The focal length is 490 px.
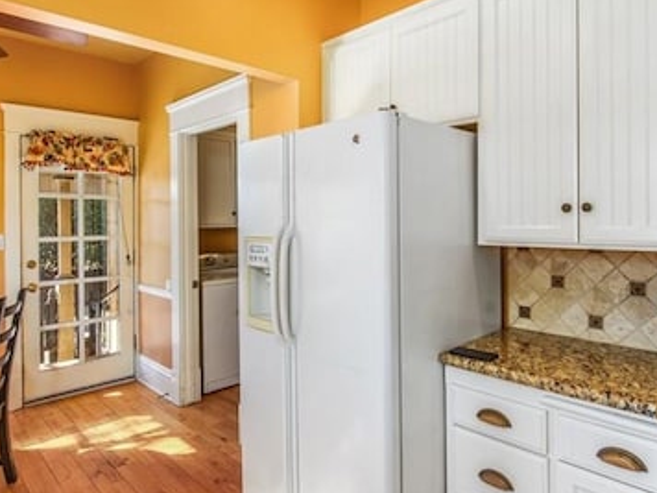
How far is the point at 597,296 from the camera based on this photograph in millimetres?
1975

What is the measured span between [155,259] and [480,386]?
3.18m

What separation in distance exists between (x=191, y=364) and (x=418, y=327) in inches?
102

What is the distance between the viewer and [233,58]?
231 cm

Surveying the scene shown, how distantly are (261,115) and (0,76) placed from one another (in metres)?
2.25

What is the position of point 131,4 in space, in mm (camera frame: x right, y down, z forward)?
(-772, -959, 1972)

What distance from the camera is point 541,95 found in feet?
5.86

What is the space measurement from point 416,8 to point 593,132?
1008 mm

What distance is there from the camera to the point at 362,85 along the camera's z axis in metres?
2.48

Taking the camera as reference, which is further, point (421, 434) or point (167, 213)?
point (167, 213)

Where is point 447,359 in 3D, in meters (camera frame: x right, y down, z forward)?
(0.45, 0.42, 1.83)

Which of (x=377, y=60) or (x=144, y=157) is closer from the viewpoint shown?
(x=377, y=60)

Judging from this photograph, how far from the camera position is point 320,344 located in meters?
1.93

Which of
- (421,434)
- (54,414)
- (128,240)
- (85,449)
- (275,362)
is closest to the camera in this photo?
(421,434)

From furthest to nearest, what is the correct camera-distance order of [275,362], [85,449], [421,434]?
1. [85,449]
2. [275,362]
3. [421,434]

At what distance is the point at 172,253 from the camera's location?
389cm

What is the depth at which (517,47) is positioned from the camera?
6.07 feet

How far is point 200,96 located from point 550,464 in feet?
10.1

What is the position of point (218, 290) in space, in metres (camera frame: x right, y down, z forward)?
(-0.90, 0.37, 4.15)

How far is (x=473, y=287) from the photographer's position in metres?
2.05

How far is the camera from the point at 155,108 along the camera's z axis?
4197mm

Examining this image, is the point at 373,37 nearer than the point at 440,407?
No

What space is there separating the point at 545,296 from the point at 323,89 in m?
1.56
